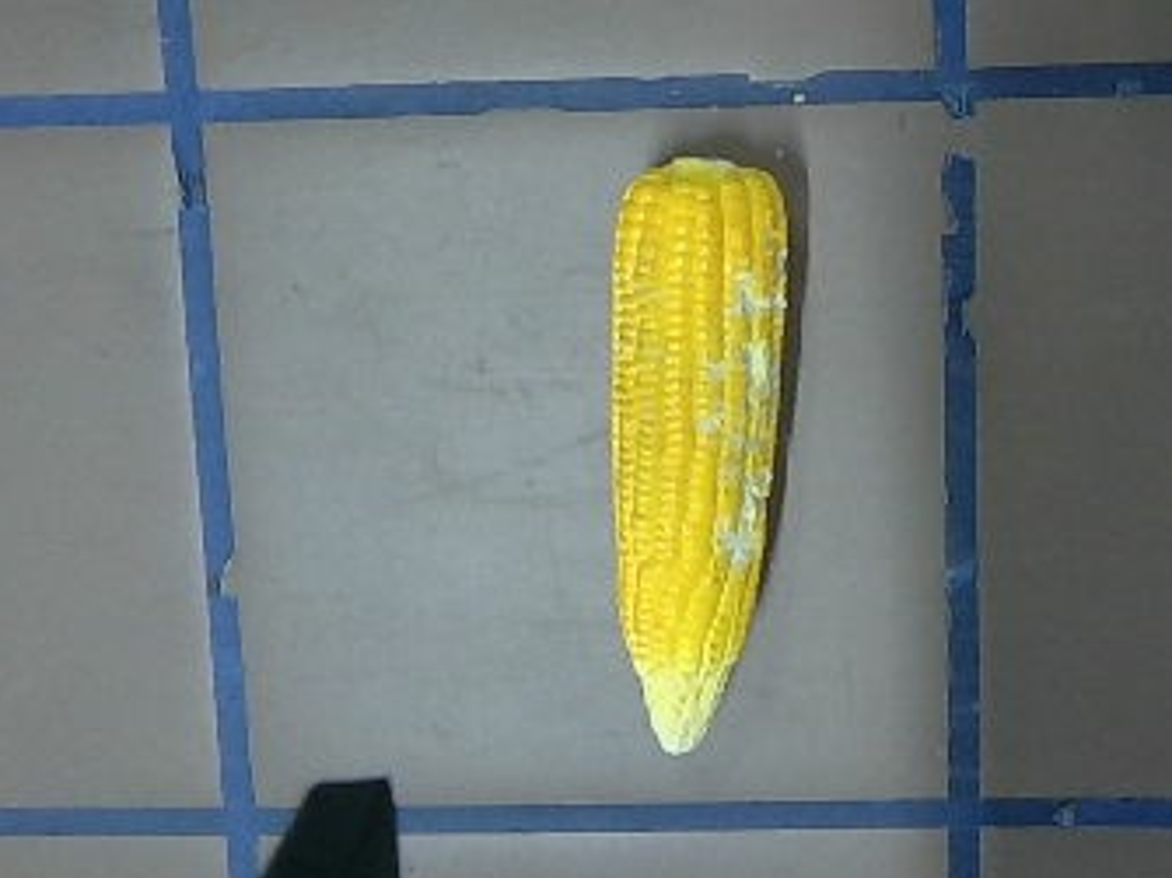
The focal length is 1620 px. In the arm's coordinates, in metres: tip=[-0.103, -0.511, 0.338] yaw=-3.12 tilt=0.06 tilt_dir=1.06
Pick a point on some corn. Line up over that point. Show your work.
Corn: pixel (701, 222)
Spot straight below the gripper: (827, 242)
Offset right in the image ≈ -0.037 m
Offset up in the image ≈ 0.013 m
Image right, in the arm's axes = (cos(yaw), sin(yaw)) = (cos(-3.12), sin(-3.12)) = (-1.000, -0.022)
Image up, in the arm's axes = (-sin(yaw), cos(yaw)) = (0.022, -1.000)
Move = offset right × image right + offset up × image up = -0.037 × (-1.000, -0.022) + 0.013 × (0.022, -1.000) = (0.037, -0.012) m
Target = tip + move = (-0.103, -0.511) + (0.037, -0.012) = (-0.066, -0.523) m
Length of the move = √(0.037² + (-0.012)²) = 0.039 m
Lined up already (within 0.02 m)? 0.039 ≥ 0.02, so no
